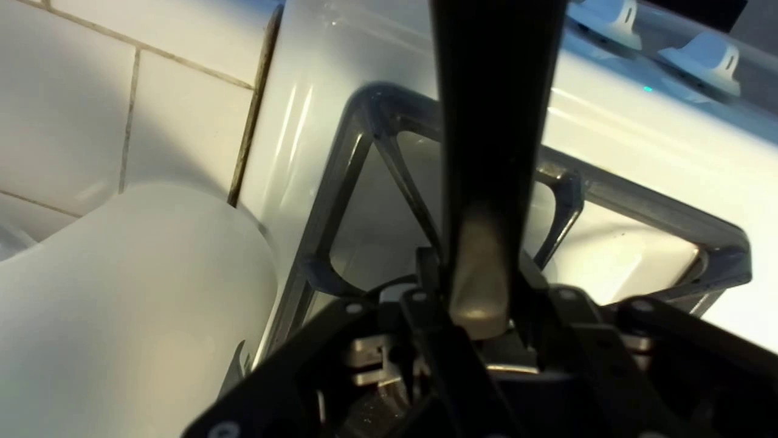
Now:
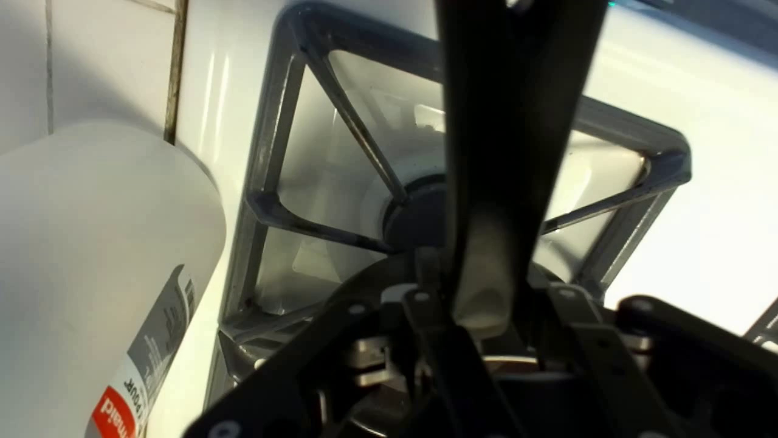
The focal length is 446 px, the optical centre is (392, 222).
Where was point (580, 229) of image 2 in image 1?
hidden
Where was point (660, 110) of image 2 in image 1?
[722, 207]
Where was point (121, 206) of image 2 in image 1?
[191, 281]
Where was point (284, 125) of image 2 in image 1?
[344, 194]
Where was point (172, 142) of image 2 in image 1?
[235, 204]
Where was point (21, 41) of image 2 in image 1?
[106, 106]
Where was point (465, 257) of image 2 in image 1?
moved
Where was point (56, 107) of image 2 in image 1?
[130, 166]
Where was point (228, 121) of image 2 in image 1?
[290, 190]
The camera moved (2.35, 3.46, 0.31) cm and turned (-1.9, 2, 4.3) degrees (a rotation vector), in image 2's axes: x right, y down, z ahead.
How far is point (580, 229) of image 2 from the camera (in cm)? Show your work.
In image 1: hidden, so can't triangulate
Estimated depth ≈ 31.8 cm
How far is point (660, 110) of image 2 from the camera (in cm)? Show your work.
In image 1: (722, 207)
Lens distortion: small
Without the rotation = (722, 207) rotated by (1.9, -2, -4.3) degrees = (697, 169)
Parallax in y = 169 - 110 = 59 px
Pixels from centre = 169 - 222 = -53 px
Depth = (focal length * move down - pixels from centre * move ahead) / parallax = (446 * 3.46 - (-53) * 0.31) / 59 = (1543.16 - (-16.43)) / 59 = 1559.59 / 59 = 26.4 cm
